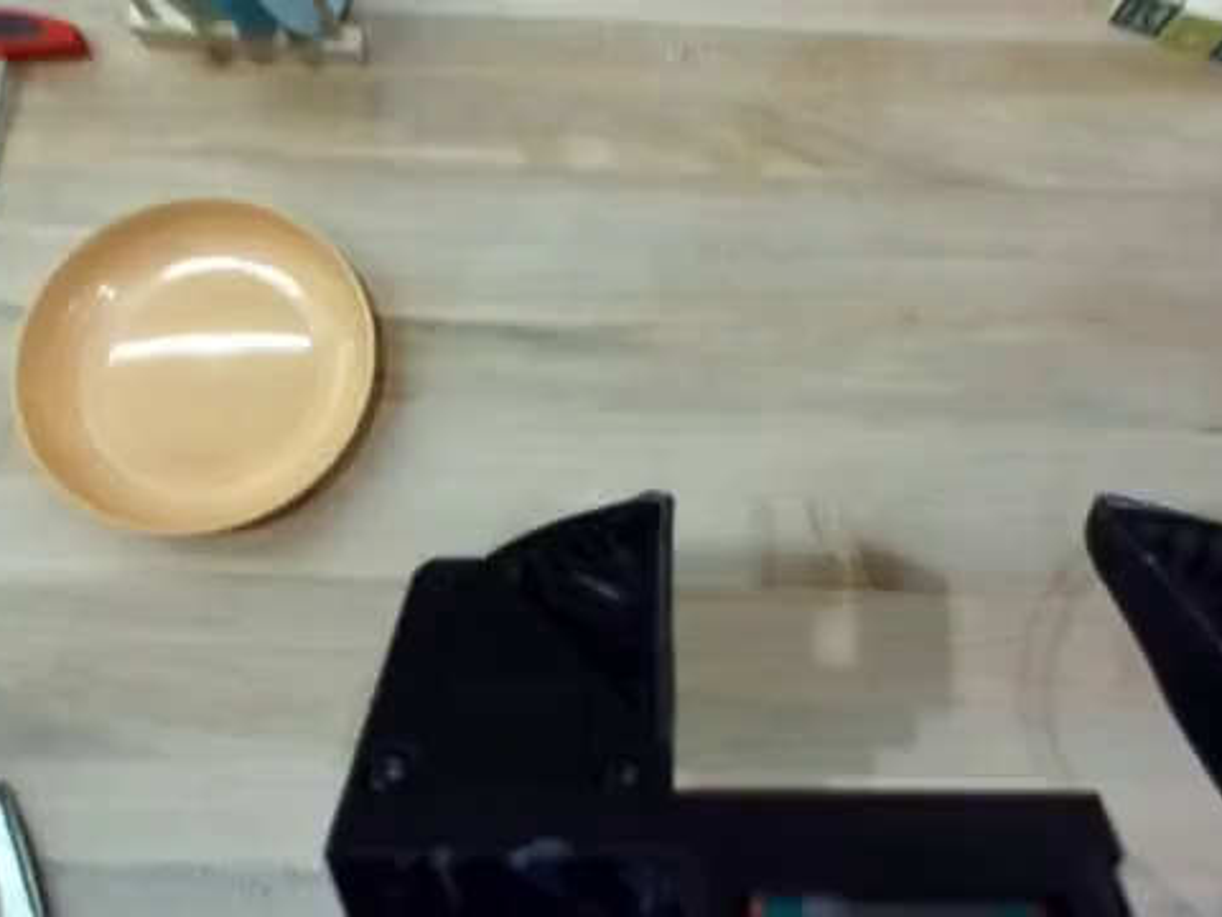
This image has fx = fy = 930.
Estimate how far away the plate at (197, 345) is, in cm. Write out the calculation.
Physical span ≈ 17.2 cm
Edges: (16, 368), (372, 368)
Apparent span = 372 - 16 = 356 px
Distance from the camera = focal length × physical span / apparent span = 930 × 17.2 / 356 = 44.9 cm
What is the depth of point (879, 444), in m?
0.488
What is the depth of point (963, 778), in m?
0.460
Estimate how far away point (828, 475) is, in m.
0.484
